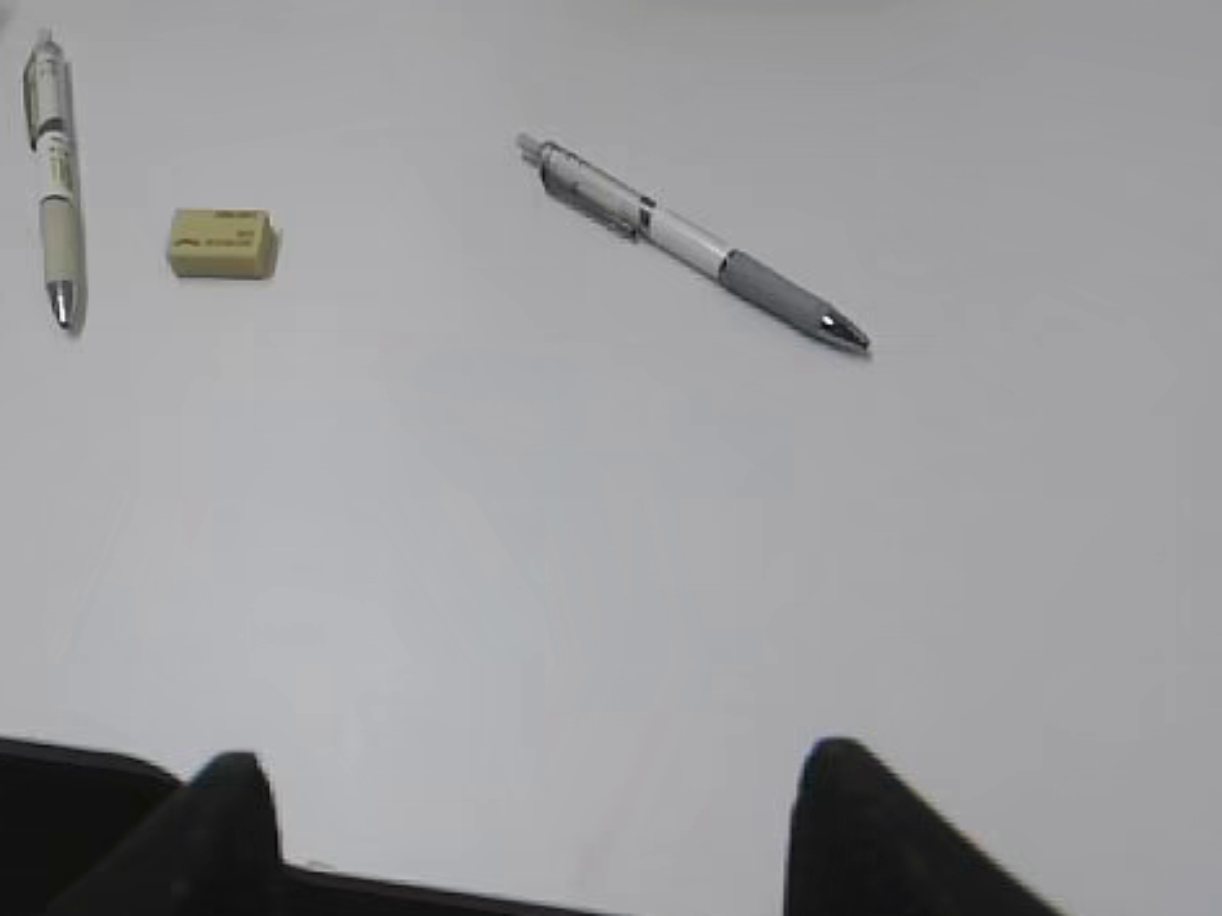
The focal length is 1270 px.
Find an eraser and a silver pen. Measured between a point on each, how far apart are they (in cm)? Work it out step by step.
Eraser: pixel (214, 245), depth ≈ 42.9 cm
Silver pen: pixel (572, 180), depth ≈ 43.8 cm
Offset in the image plane ≈ 12.3 cm
Depth offset = 43.8 - 42.9 = 0.9 cm
Total distance = sqrt(offset in the image plane^2 + depth offset^2) = sqrt(12.3^2 + 0.9^2) = 12.3 cm
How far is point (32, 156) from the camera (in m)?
0.47
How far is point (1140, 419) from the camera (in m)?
0.39
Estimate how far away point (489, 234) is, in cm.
43.8
